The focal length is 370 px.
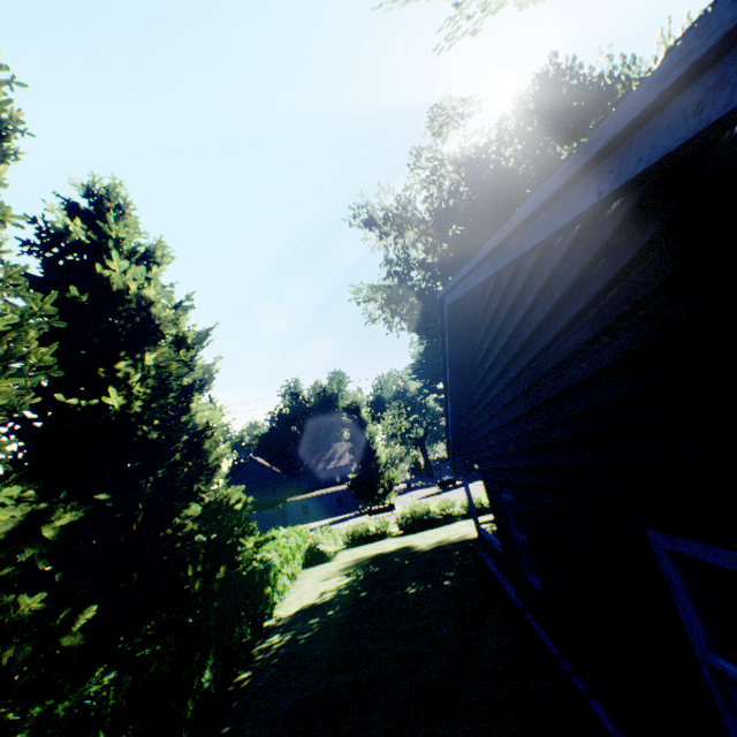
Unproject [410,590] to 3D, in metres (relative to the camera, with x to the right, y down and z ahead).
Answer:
(1.32, 6.96, 11.58)

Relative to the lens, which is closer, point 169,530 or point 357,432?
point 169,530

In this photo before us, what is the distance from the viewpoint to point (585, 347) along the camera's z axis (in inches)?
115

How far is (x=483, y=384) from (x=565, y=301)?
378 cm

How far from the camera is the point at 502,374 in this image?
17.5 feet

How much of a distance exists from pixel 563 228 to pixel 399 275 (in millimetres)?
21896

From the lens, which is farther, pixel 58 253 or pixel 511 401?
pixel 58 253

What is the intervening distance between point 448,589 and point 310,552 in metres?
11.2

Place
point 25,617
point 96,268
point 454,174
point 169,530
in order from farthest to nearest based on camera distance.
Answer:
point 454,174
point 96,268
point 169,530
point 25,617

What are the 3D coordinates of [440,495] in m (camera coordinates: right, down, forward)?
(8.93, 15.79, 45.72)

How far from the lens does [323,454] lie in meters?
63.0

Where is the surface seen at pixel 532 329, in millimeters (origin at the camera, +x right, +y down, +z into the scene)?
(1724, -405, 3871)

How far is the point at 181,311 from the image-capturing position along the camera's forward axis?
458 inches

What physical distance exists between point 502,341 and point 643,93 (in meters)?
4.03

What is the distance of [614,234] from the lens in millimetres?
2268

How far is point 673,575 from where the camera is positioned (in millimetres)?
2520

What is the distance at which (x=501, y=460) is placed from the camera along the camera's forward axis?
6.75 metres

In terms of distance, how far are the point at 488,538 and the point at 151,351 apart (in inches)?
456

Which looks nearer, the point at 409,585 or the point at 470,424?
the point at 470,424

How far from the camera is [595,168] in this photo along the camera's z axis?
59.1 inches

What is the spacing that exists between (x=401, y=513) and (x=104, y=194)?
2169 cm

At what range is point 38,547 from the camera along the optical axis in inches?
178

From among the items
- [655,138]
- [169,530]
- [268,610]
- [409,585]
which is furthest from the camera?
[409,585]
